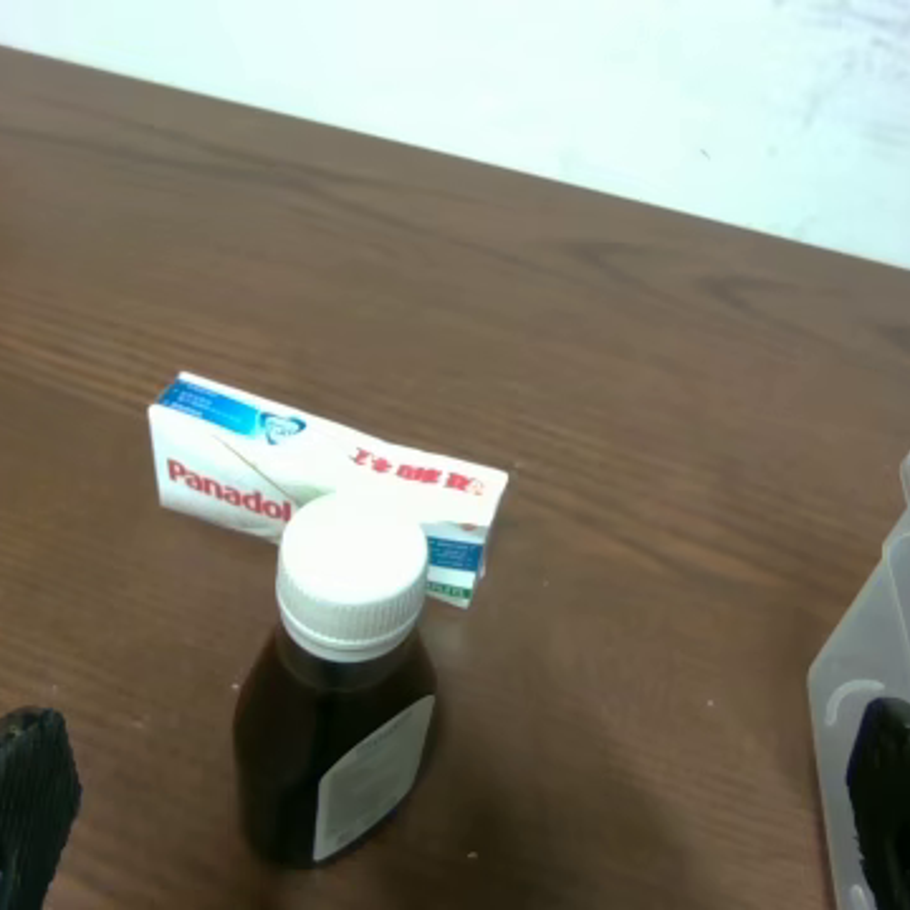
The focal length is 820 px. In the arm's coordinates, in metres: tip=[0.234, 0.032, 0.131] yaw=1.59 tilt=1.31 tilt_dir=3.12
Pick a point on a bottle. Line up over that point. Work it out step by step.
Bottle: at (339, 693)
Going straight down, the gripper lands: below the image
Gap right in the image ≈ -0.010 m
Gap up in the image ≈ 0.047 m
Image right, in the arm's axes = (cos(yaw), sin(yaw)) = (cos(1.59), sin(1.59)) = (-0.019, 1.000)
Image up, in the arm's axes = (-sin(yaw), cos(yaw)) = (-1.000, -0.019)
Move = gap right × image right + gap up × image up = -0.010 × (-0.019, 1.000) + 0.047 × (-1.000, -0.019) = (-0.047, -0.011) m
Target = tip + move = (0.234, 0.032) + (-0.047, -0.011) = (0.187, 0.021) m
Distance to move = √((-0.047)² + (-0.011)²) = 0.048 m
Lined up to begin with (within 0.02 m)? 0.048 ≥ 0.02, so no
